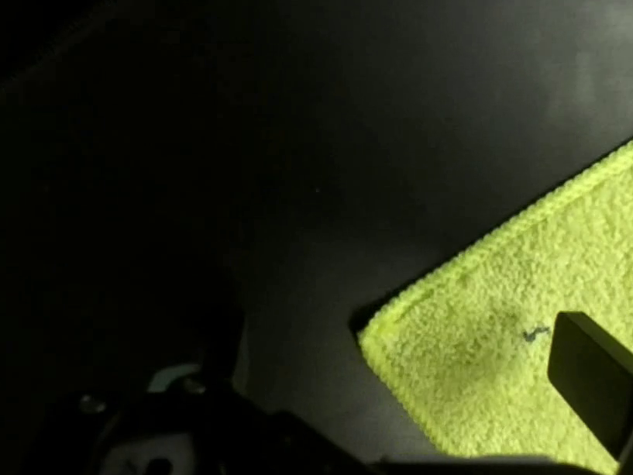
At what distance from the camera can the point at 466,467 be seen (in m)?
0.09

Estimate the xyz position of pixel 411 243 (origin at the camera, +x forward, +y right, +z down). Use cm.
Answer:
(16.4, 2.7, 0.2)

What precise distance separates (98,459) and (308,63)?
0.10 metres

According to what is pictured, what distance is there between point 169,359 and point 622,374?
0.12 m

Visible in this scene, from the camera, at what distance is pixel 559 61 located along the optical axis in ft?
0.52

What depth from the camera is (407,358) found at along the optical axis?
0.17 m

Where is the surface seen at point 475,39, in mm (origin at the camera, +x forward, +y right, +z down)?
(153, 42, -52)

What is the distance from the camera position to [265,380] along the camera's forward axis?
0.17 meters

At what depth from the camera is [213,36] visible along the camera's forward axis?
14.2 cm

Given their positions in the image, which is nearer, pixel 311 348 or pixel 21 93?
pixel 21 93

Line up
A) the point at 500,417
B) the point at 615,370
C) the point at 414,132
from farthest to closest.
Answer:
1. the point at 500,417
2. the point at 414,132
3. the point at 615,370

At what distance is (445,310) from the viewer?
0.17 meters

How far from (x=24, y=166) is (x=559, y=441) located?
18.0 cm

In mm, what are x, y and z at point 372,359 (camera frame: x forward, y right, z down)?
(170, 17, 36)

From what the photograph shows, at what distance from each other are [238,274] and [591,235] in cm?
10.3

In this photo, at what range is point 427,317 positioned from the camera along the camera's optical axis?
0.17m

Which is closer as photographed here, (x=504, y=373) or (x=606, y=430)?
(x=606, y=430)

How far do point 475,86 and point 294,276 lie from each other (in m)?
0.07

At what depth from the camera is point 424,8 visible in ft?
0.49

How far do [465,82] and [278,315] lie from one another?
0.08 meters

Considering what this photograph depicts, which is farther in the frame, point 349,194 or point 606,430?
point 349,194

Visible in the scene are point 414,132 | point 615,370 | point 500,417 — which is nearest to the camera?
point 615,370

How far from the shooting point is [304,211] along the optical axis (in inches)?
6.17
